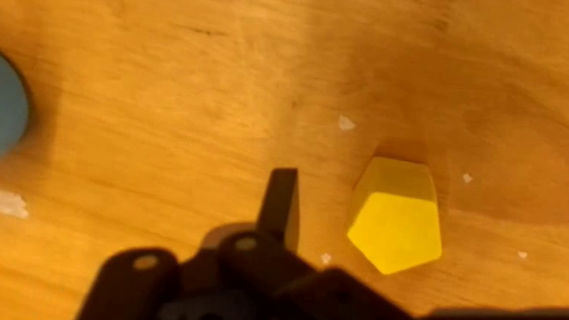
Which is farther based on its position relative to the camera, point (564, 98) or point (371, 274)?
point (371, 274)

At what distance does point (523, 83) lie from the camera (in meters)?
0.227

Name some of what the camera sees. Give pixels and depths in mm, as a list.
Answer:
- yellow five-sided block [396, 218]: 206 mm

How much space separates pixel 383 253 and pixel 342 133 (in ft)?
0.205

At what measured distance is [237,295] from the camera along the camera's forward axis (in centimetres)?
11.3

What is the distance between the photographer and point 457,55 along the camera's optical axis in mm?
229

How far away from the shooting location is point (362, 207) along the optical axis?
0.207 meters

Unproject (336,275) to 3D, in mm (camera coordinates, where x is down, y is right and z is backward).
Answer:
(20, 9, -97)

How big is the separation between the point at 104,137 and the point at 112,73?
1.26 inches

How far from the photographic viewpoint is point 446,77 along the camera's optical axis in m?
0.233

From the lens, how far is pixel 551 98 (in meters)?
0.227

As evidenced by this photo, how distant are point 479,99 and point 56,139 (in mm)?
199

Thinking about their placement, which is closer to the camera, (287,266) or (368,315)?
(368,315)

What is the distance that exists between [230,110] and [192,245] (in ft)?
0.243

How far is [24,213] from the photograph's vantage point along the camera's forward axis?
29.3 centimetres

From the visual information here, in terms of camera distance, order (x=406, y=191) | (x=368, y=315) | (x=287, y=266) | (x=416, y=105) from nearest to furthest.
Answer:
(x=368, y=315) → (x=287, y=266) → (x=406, y=191) → (x=416, y=105)

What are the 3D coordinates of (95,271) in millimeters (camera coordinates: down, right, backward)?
(57, -96, -298)

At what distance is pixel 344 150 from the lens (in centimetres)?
25.2
